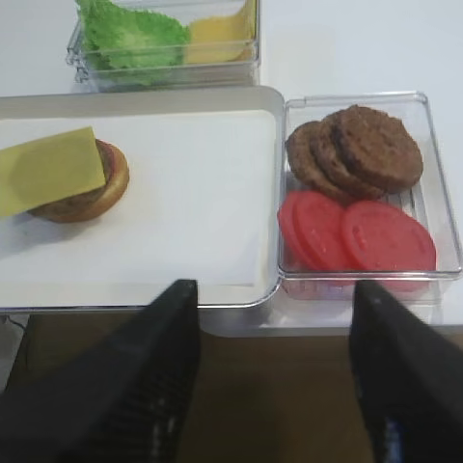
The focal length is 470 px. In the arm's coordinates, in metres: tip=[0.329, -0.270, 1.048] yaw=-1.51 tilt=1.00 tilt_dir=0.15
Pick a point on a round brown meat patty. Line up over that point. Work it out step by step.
Round brown meat patty: at (380, 151)
Where the gripper would land: (321, 460)
Offset right in the picture ≈ 0.066 m
Offset up in the picture ≈ 0.232 m
Picture right, in the arm's axes = (cos(yaw), sin(yaw)) = (cos(-1.51), sin(-1.51)) = (0.061, -0.998)
Picture up, in the arm's axes = (-sin(yaw), cos(yaw)) = (0.998, 0.061)
Move = offset right × picture right + offset up × picture up = 0.066 × (0.061, -0.998) + 0.232 × (0.998, 0.061) = (0.236, -0.052) m
New position = tip + move = (0.329, -0.270) + (0.236, -0.052) = (0.565, -0.322) m
Distance to move = √(0.236² + (-0.052)²) = 0.242 m
Already lined up (within 0.02 m)? 0.242 ≥ 0.02, so no
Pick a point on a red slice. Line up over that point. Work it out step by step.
Red slice: at (317, 214)
Where the gripper would land: (321, 460)
Offset right in the picture ≈ 0.009 m
Offset up in the picture ≈ 0.167 m
Picture right, in the arm's axes = (cos(yaw), sin(yaw)) = (cos(-1.51), sin(-1.51)) = (0.061, -0.998)
Picture up, in the arm's axes = (-sin(yaw), cos(yaw)) = (0.998, 0.061)
Move = offset right × picture right + offset up × picture up = 0.009 × (0.061, -0.998) + 0.167 × (0.998, 0.061) = (0.167, 0.001) m
New position = tip + move = (0.329, -0.270) + (0.167, 0.001) = (0.496, -0.269) m
Distance to move = √(0.167² + 0.001²) = 0.167 m
Already lined up (within 0.02 m)? 0.167 ≥ 0.02, so no
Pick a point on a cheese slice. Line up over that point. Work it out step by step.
Cheese slice: at (37, 173)
Where the gripper would land: (321, 460)
Offset right in the picture ≈ -0.237 m
Offset up in the picture ≈ 0.225 m
Picture right, in the arm's axes = (cos(yaw), sin(yaw)) = (cos(-1.51), sin(-1.51)) = (0.061, -0.998)
Picture up, in the arm's axes = (-sin(yaw), cos(yaw)) = (0.998, 0.061)
Move = offset right × picture right + offset up × picture up = -0.237 × (0.061, -0.998) + 0.225 × (0.998, 0.061) = (0.210, 0.250) m
New position = tip + move = (0.329, -0.270) + (0.210, 0.250) = (0.539, -0.020) m
Distance to move = √(0.210² + 0.250²) = 0.326 m
Already lined up (within 0.02 m)? 0.326 ≥ 0.02, so no
